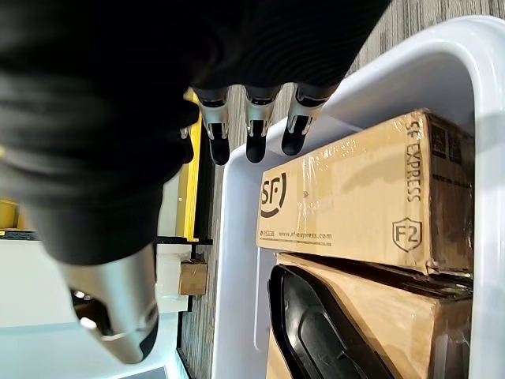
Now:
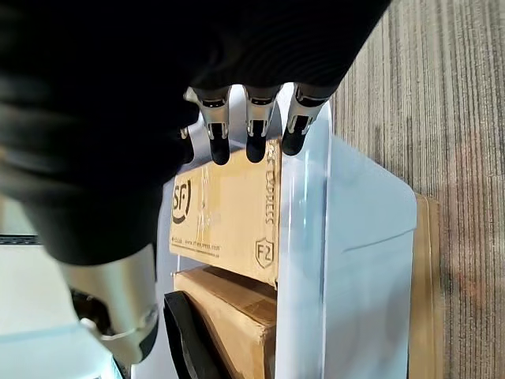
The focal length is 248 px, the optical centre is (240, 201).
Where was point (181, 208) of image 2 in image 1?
[273, 202]
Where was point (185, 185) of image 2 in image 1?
[279, 179]
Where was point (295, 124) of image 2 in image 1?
on the gripper
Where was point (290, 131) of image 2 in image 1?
on the gripper
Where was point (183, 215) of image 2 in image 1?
[276, 208]
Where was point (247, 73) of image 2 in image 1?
on the gripper
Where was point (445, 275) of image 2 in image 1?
out of view
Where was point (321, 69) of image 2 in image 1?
on the gripper
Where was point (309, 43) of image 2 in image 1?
on the gripper
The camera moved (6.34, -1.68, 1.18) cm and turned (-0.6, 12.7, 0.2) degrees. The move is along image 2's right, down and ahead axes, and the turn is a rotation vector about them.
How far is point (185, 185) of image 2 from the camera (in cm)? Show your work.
Match in image 1: (279, 179)
Lens distortion: small
Without the rotation = (279, 179) rotated by (0.6, -12.7, -0.2) degrees = (224, 177)
Parallax in x = 224 - 185 = 39 px
Pixels from centre = 224 - 240 = -16 px
Depth = (focal length * move right - pixels from centre * move ahead) / parallax = (248 * 6.34 - (-16) * 1.18) / 39 = (1572.32 - (-18.88)) / 39 = 1591.2 / 39 = 40.8 cm
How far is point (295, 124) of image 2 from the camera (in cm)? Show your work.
Match in image 1: it moves with the camera, so can't triangulate
Depth by eye ≈ 12.7 cm
